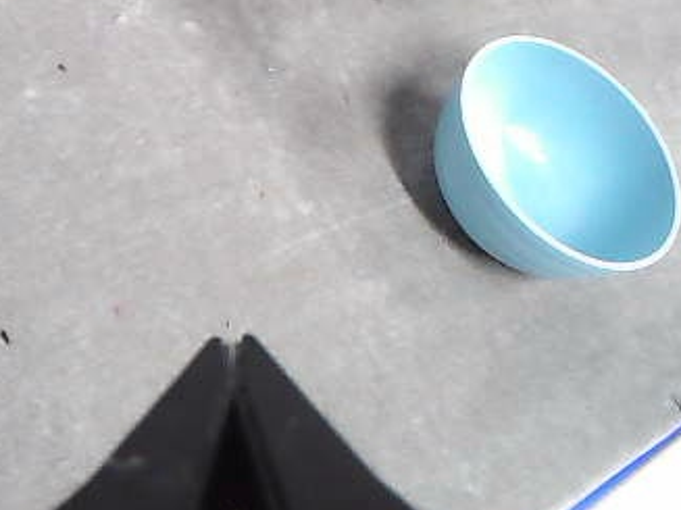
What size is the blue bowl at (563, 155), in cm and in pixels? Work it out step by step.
Real size ≈ 11.6 cm
Edge pixels: (450, 93), (669, 249)
Size in pixels = √((669 − 450)² + (249 − 93)²) = 269 px
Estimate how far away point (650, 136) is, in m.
0.465
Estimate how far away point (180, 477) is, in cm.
8.6
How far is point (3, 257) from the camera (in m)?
0.356
